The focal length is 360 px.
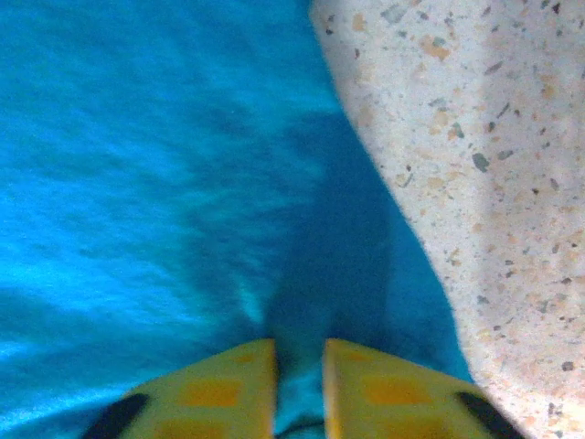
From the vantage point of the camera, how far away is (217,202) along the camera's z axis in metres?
0.079

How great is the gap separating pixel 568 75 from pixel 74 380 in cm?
13.6

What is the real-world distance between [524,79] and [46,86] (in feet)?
0.329

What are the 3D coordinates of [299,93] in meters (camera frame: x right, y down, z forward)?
(0.001, -0.027, 0.074)

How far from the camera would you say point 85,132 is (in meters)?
0.074

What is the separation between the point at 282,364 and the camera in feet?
0.296

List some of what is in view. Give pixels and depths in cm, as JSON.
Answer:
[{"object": "teal t-shirt", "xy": [137, 183], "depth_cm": 7.7}]

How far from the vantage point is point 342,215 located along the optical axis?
0.266ft

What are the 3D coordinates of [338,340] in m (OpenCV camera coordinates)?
(0.011, 0.028, 0.087)

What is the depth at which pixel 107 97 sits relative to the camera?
0.237ft

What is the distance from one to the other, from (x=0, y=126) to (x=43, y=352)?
5.3cm

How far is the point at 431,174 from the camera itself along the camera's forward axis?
82 mm

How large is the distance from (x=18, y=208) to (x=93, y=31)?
0.040 meters

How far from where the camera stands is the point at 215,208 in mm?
80

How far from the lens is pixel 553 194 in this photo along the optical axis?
3.35 inches

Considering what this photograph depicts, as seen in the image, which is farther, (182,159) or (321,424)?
(321,424)

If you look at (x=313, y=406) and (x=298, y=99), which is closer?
(x=298, y=99)
